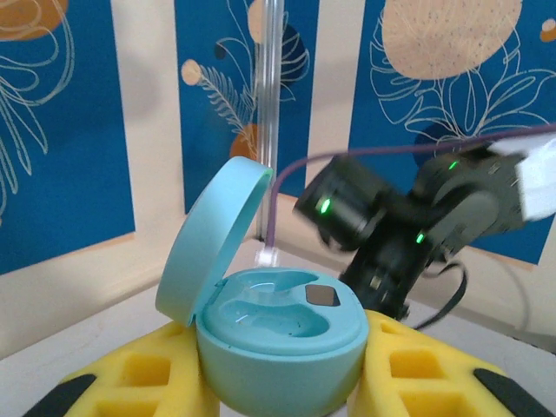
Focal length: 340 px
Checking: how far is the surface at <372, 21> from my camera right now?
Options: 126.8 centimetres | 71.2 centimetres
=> 71.2 centimetres
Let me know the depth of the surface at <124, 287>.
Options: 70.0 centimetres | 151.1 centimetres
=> 70.0 centimetres
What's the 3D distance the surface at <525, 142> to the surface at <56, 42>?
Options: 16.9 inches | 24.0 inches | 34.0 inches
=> 24.0 inches
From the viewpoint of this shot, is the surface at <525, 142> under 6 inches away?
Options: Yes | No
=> No
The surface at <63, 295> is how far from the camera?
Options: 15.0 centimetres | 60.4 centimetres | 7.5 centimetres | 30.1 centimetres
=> 60.4 centimetres
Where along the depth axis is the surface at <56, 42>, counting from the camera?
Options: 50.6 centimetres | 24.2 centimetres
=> 50.6 centimetres
